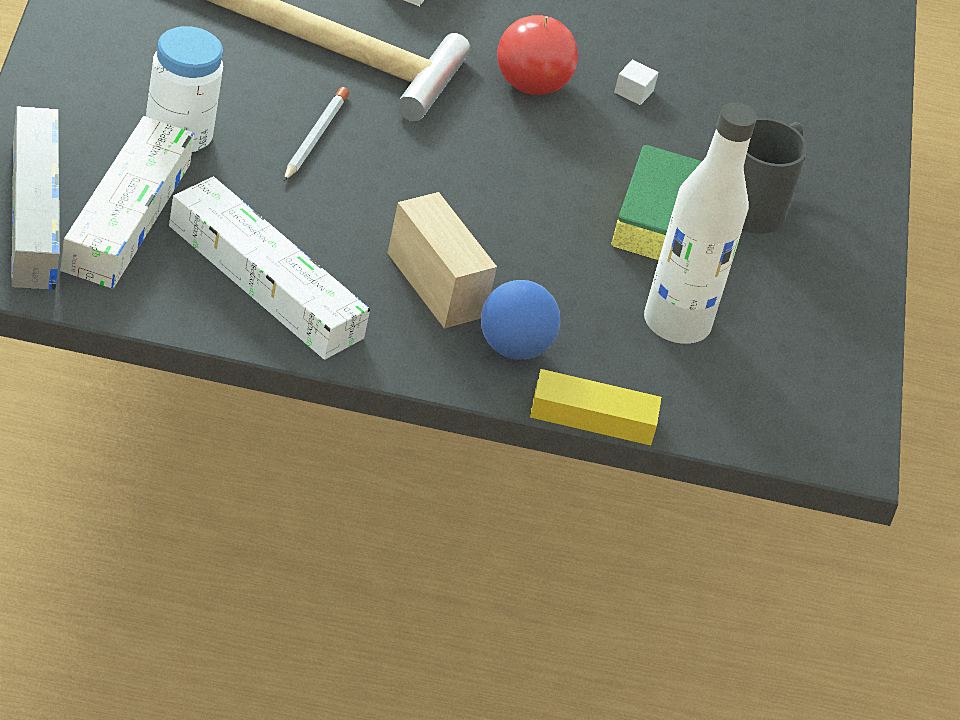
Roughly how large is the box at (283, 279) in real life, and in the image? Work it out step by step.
Actual size ≈ 20.4 cm
Endpoints: (181, 192), (356, 342)
Size in the image = √((356 − 181)² + (342 − 192)²) = 230 px
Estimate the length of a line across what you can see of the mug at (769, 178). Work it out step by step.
Actual size ≈ 10.1 cm
Endpoints: (756, 233), (784, 123)
Size in the image = √((784 − 756)² + (233 − 123)²) = 114 px
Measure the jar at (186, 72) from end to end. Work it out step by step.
Actual size ≈ 8.7 cm
Endpoints: (179, 127), (193, 27)
Size in the image = √((193 − 179)² + (127 − 27)²) = 101 px
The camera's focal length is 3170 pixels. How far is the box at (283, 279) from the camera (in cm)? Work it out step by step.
Distance from the camera = focal length × actual size / size in the image = 3170 × 20.4 / 230 = 281.2 cm
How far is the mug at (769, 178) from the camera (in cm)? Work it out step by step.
Distance from the camera = focal length × actual size / size in the image = 3170 × 10.1 / 114 = 280.9 cm
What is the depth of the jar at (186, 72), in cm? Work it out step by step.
Distance from the camera = focal length × actual size / size in the image = 3170 × 8.7 / 101 = 273.1 cm
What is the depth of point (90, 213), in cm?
264.4
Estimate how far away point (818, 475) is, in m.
2.624
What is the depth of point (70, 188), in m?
2.720
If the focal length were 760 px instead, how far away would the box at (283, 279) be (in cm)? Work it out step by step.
Distance from the camera = focal length × actual size / size in the image = 760 × 20.4 / 230 = 67.4 cm
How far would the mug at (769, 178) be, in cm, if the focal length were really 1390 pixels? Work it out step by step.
Distance from the camera = focal length × actual size / size in the image = 1390 × 10.1 / 114 = 123.1 cm
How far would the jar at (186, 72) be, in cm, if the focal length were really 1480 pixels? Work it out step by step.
Distance from the camera = focal length × actual size / size in the image = 1480 × 8.7 / 101 = 127.5 cm
